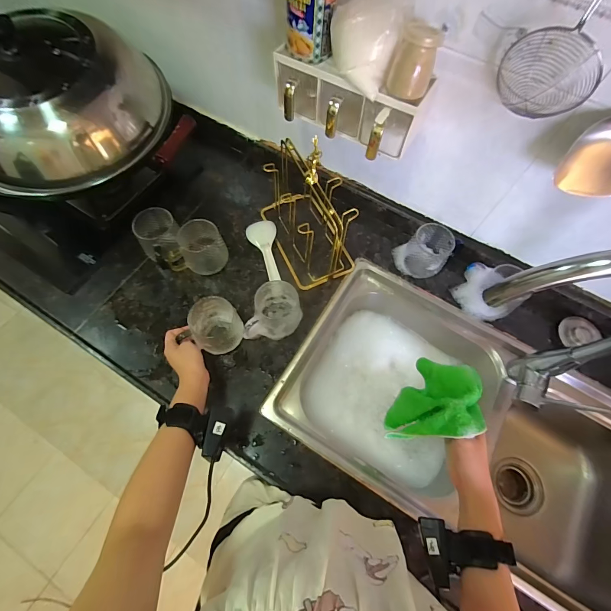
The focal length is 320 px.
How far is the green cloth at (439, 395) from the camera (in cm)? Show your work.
Endpoints: (384, 421), (485, 421)
Physical span ~ 16.1 cm
Span in the image = 485 - 384 = 101 px
Distance = focal length * physical span / span in the image = 320 * 16.1 / 101 = 51.0 cm
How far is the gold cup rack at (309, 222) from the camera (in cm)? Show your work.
Endpoints: (281, 140), (349, 273)
Physical span ~ 29.6 cm
Span in the image = sqrt((349 - 281)**2 + (273 - 140)**2) = 149 px
Distance = focal length * physical span / span in the image = 320 * 29.6 / 149 = 63.6 cm
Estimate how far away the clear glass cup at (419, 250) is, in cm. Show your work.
Endpoints: (401, 273), (450, 231)
Physical span ~ 13.9 cm
Span in the image = sqrt((450 - 401)**2 + (273 - 231)**2) = 65 px
Distance = focal length * physical span / span in the image = 320 * 13.9 / 65 = 68.4 cm
